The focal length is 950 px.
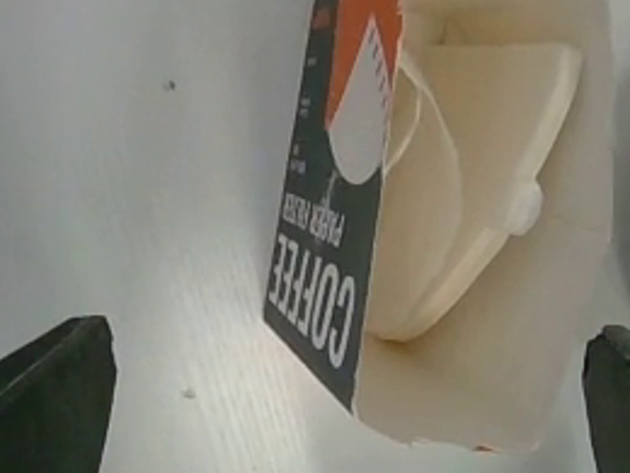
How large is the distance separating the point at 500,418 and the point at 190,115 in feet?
0.558

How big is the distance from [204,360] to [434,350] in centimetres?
10.3

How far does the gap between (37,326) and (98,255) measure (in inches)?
1.41

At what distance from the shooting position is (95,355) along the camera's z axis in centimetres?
14.4

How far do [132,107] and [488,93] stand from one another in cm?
14.7

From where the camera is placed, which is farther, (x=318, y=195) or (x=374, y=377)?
(x=318, y=195)

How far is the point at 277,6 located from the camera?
1.200ft

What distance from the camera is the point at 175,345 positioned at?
14.87 inches

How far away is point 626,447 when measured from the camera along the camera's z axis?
12.6 centimetres

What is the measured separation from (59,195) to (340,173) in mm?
121

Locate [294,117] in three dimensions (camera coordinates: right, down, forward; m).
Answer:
(-0.008, -0.046, 0.372)

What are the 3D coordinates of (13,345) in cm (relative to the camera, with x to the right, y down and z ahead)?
(-11.6, 4.2, 36.7)

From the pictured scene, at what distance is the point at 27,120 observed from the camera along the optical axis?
1.168ft

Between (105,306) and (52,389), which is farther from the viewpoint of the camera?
(105,306)

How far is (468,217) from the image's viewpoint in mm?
284

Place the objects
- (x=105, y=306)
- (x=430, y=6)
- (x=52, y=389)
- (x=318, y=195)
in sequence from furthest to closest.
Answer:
(x=105, y=306)
(x=318, y=195)
(x=430, y=6)
(x=52, y=389)

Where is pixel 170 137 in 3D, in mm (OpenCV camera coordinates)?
(-55, -38, 366)

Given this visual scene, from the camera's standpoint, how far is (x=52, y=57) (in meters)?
0.354

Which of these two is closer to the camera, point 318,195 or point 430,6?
point 430,6

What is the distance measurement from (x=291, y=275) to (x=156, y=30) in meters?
0.107

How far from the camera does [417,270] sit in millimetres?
302

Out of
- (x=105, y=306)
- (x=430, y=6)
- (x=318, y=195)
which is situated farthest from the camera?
(x=105, y=306)

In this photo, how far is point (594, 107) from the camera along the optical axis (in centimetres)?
26.7
